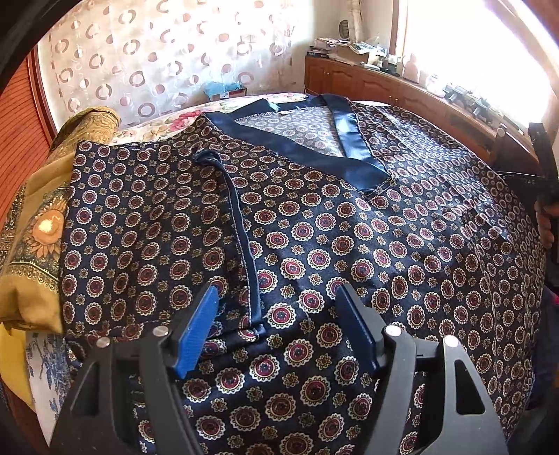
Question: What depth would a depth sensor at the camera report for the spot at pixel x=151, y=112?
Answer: 1389 millimeters

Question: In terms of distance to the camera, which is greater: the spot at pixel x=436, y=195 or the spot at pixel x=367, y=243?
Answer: The spot at pixel x=436, y=195

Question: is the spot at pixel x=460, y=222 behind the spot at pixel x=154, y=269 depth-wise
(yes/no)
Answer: Yes

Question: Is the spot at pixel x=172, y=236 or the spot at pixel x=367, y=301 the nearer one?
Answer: The spot at pixel x=367, y=301

